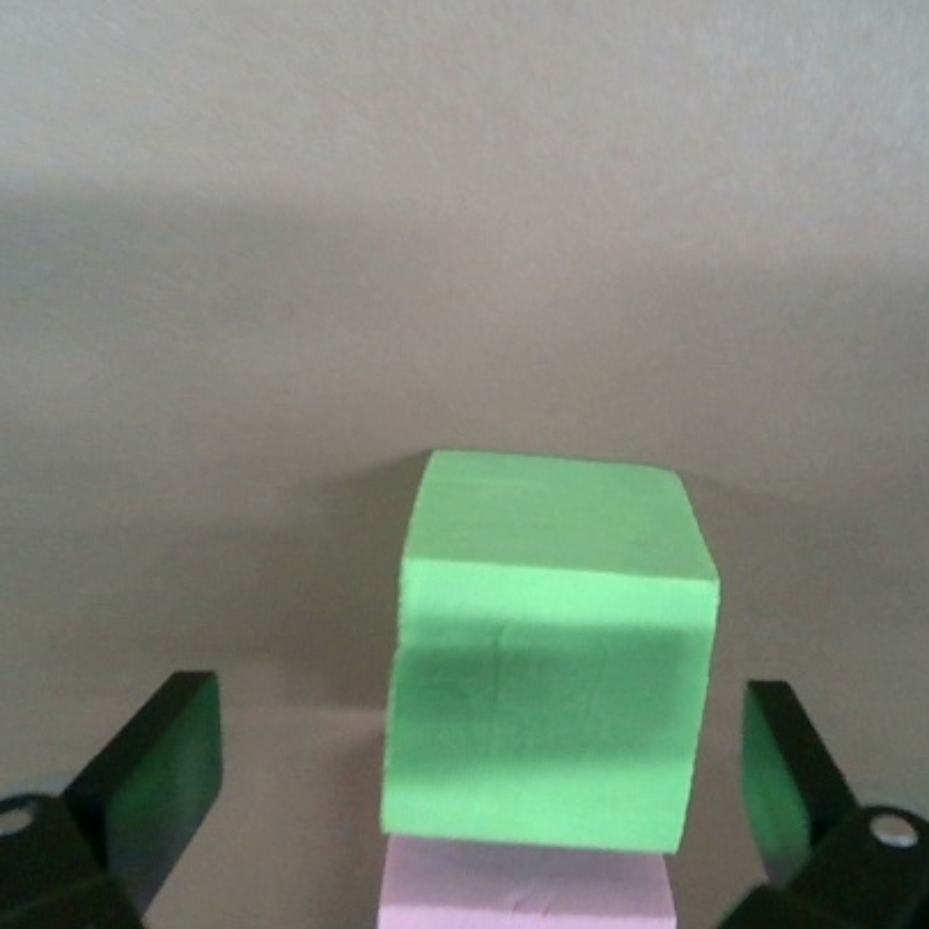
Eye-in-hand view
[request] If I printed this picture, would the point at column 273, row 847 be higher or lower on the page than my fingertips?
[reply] The point at column 273, row 847 is lower in the picture.
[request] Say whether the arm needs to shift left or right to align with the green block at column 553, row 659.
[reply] Right!
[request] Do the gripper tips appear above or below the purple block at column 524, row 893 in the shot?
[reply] The gripper tips appear above the purple block at column 524, row 893 in the shot.
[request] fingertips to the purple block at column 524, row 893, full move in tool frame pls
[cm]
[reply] Move 0.7 centimetres to the right, 3.2 centimetres down and 0.2 centimetres back.
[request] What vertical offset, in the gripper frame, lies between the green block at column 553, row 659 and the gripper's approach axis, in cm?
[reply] Move 1.7 centimetres up.
